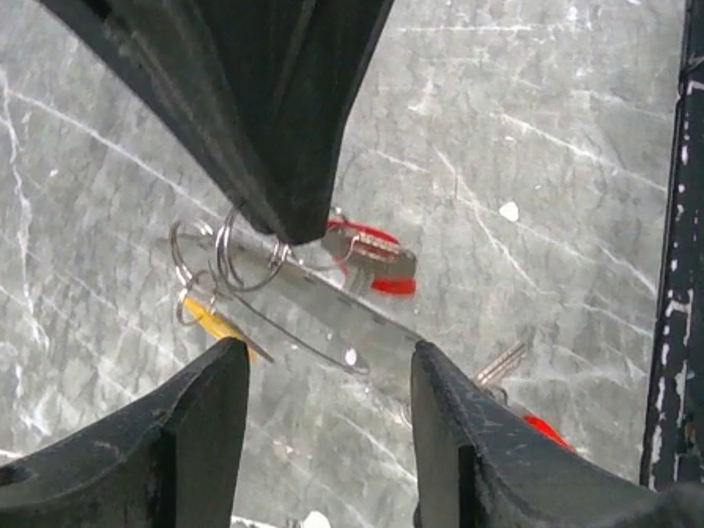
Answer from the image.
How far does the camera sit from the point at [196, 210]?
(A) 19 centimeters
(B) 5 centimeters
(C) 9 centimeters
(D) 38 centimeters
(D) 38 centimeters
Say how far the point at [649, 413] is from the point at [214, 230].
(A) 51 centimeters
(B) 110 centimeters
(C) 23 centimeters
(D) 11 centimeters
(C) 23 centimeters
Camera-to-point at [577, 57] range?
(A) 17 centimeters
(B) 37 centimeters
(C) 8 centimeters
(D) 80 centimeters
(B) 37 centimeters
